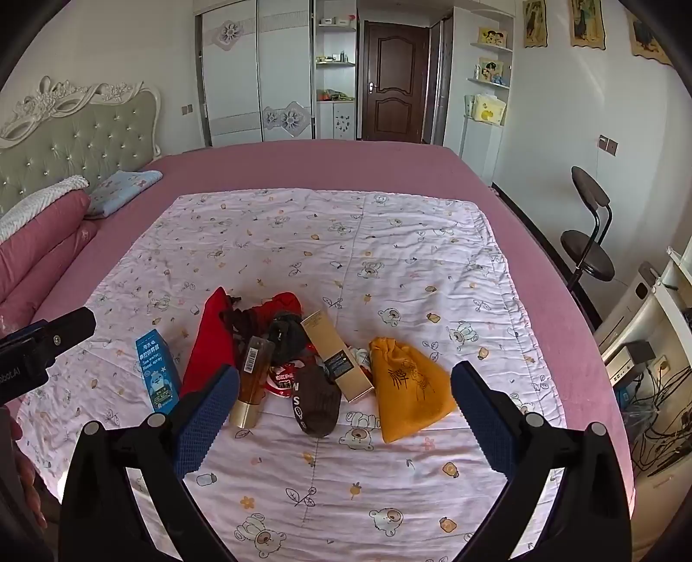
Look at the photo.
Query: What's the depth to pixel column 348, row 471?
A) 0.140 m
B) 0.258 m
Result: B) 0.258 m
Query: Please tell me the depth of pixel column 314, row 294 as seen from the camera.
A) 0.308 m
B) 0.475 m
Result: B) 0.475 m
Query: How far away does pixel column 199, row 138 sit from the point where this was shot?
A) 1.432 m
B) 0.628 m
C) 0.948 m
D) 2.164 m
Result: D) 2.164 m
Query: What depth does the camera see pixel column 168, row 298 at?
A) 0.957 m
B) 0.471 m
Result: B) 0.471 m
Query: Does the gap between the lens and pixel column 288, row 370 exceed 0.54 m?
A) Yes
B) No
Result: B) No
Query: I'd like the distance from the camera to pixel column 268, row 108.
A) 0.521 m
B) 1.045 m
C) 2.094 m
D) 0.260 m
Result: C) 2.094 m
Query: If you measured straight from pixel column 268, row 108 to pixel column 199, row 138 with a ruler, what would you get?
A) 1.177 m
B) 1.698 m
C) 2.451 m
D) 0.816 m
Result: D) 0.816 m
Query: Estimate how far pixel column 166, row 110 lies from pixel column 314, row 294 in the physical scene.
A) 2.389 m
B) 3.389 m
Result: A) 2.389 m
